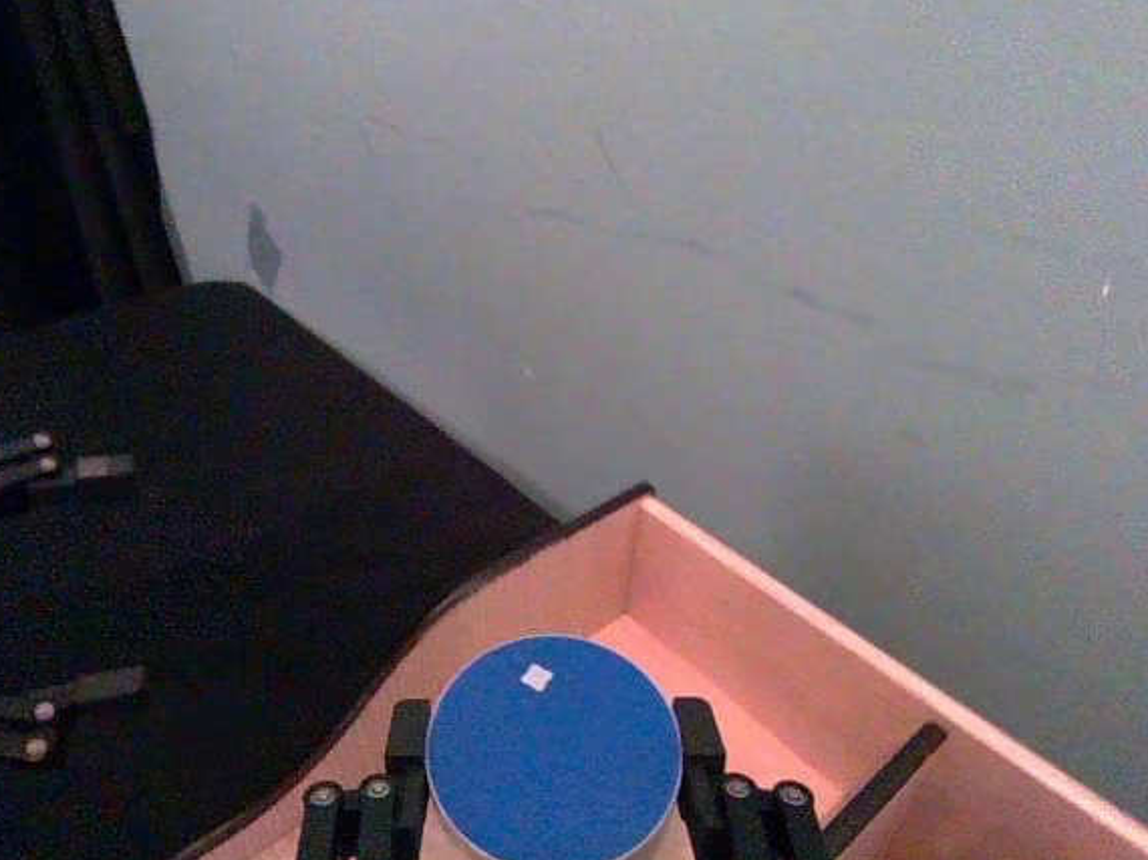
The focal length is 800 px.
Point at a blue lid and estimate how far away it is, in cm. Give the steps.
Pixel: (554, 752)
Edges: (425, 755), (679, 755)
Size in pixels = 679 − 425 = 254 px
Real size ≈ 4.5 cm
Depth = focal length × real size ÷ size in pixels = 800 × 4.5 ÷ 254 = 14.2 cm
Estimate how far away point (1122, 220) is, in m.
0.20
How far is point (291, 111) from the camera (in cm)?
53.5
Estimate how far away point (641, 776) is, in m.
0.14
